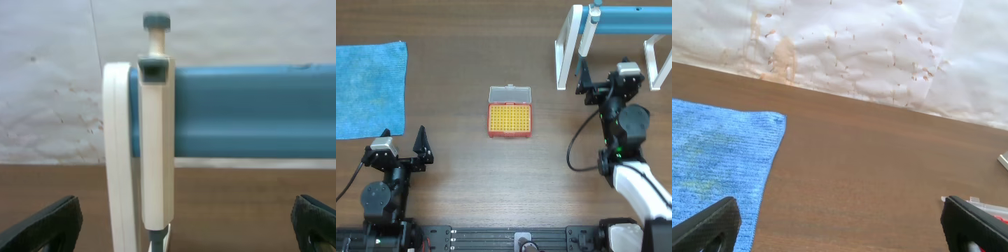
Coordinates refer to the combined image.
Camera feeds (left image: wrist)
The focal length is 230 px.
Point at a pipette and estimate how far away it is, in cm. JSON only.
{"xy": [156, 140], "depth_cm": 15.2}
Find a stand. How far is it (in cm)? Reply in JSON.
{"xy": [279, 111], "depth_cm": 17.1}
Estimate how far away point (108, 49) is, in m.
0.450
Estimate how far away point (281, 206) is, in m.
0.405
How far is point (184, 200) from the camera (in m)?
0.433
